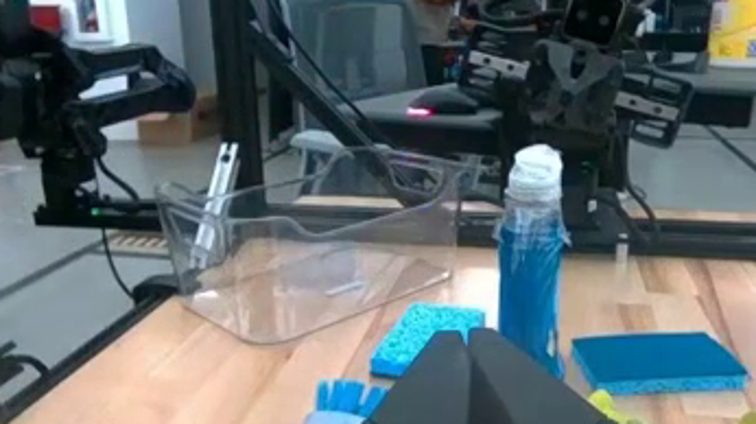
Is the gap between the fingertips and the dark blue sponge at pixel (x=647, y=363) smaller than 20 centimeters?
No.

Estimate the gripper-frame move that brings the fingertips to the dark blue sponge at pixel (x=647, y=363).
Right by 16.2 centimeters, down by 20.0 centimeters and forward by 33.6 centimeters.

